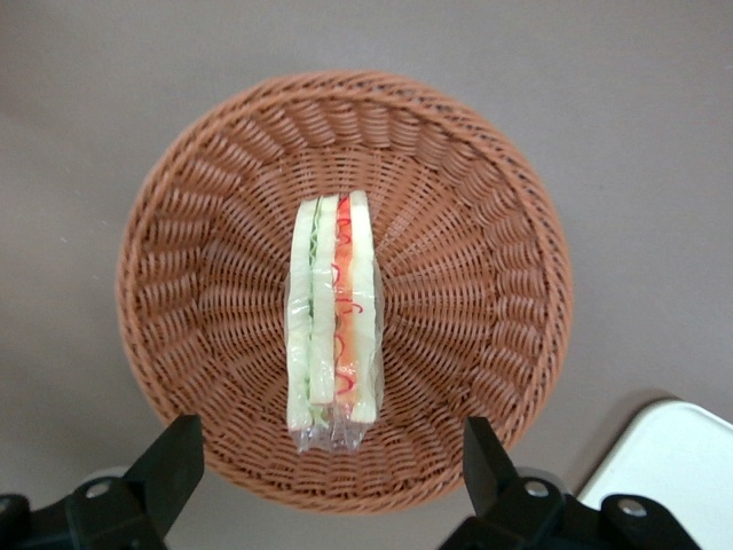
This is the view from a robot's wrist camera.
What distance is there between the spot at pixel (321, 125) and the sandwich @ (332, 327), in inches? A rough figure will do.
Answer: 5 inches
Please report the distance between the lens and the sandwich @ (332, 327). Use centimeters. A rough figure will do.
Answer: 24 centimeters
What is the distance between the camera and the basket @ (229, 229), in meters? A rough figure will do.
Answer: 0.32 meters
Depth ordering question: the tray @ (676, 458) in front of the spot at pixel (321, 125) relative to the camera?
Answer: Nope
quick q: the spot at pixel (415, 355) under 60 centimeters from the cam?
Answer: Yep
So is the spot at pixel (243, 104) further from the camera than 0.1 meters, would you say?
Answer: Yep
